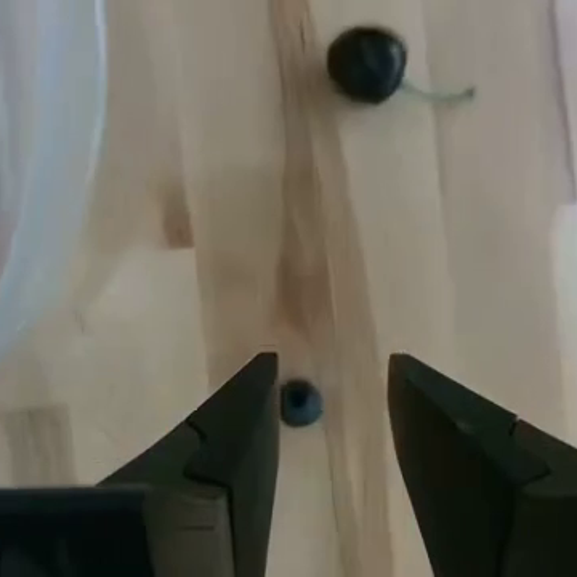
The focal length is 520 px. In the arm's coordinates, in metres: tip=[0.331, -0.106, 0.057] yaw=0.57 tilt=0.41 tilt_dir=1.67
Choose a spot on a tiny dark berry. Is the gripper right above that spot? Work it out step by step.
Tiny dark berry: at (300, 403)
Where the gripper would land: (288, 343)
Gap right in the picture: about 0.004 m
Gap up in the picture: about -0.020 m
Picture right, in the arm's axes = (cos(yaw), sin(yaw)) = (cos(0.57), sin(0.57)) = (0.842, 0.540)
Picture up, in the arm's axes = (-sin(yaw), cos(yaw)) = (-0.540, 0.842)
Move = gap right * picture right + gap up * picture up = 0.004 * (0.842, 0.540) + (-0.020) * (-0.540, 0.842) = (0.014, -0.015) m
New position = tip + move = (0.331, -0.106) + (0.014, -0.015) = (0.345, -0.121) m
Length of the move = sqrt(0.014^2 + (-0.015)^2) = 0.021 m
Lined up (within 0.02 m)? 0.021 >= 0.02, so no
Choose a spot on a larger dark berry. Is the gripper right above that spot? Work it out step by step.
Larger dark berry: at (366, 64)
Where the gripper would land: (288, 343)
Gap right in the picture: about 0.021 m
Gap up in the picture: about 0.089 m
Picture right, in the arm's axes = (cos(yaw), sin(yaw)) = (cos(0.57), sin(0.57)) = (0.842, 0.540)
Picture up, in the arm's axes = (-sin(yaw), cos(yaw)) = (-0.540, 0.842)
Move = gap right * picture right + gap up * picture up = 0.021 * (0.842, 0.540) + 0.089 * (-0.540, 0.842) = (-0.030, 0.086) m
New position = tip + move = (0.331, -0.106) + (-0.030, 0.086) = (0.301, -0.020) m
Length of the move = sqrt((-0.030)^2 + 0.086^2) = 0.091 m
Lined up (within 0.02 m)? 0.091 >= 0.02, so no
